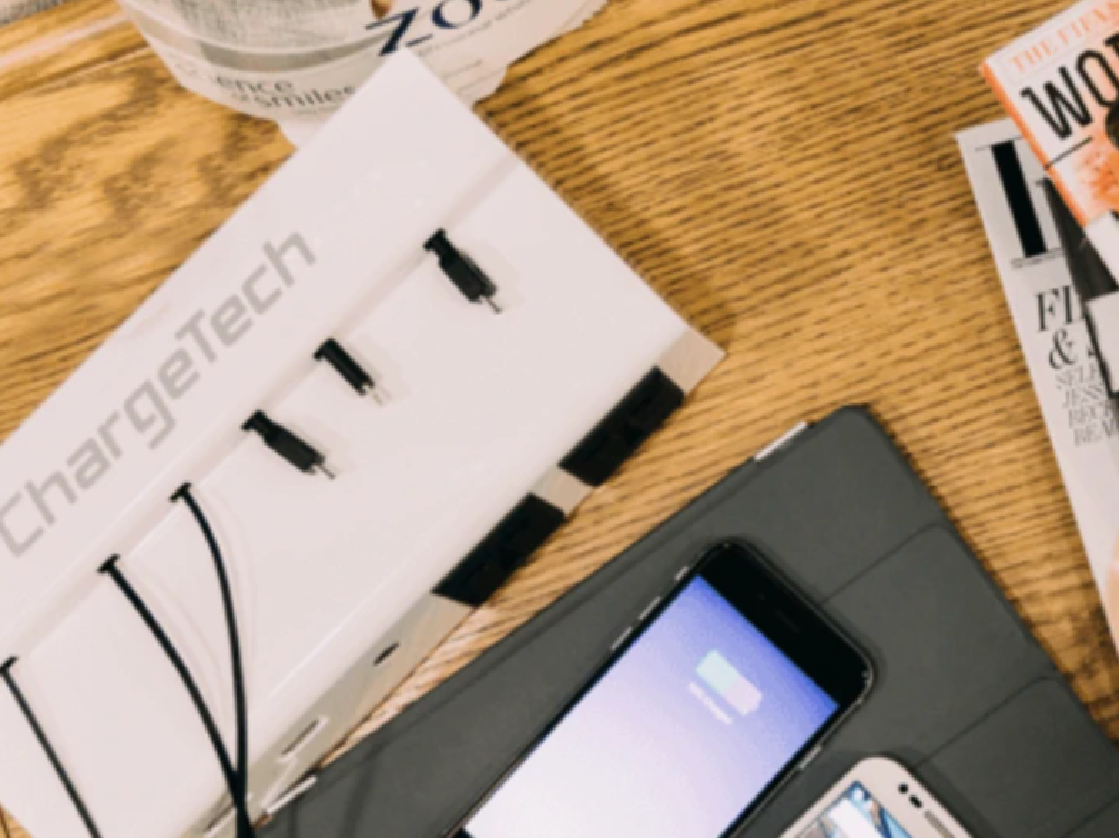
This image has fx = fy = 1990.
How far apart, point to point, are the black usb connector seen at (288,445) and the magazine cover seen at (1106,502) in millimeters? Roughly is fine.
The black usb connector seen at (288,445) and the magazine cover seen at (1106,502) sit about 244 millimeters from each other.

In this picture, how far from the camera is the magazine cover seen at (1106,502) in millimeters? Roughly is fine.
The magazine cover seen at (1106,502) appears at a camera distance of 600 millimeters.

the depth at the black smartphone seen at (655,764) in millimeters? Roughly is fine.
The estimated depth of the black smartphone seen at (655,764) from the camera is 605 millimeters.

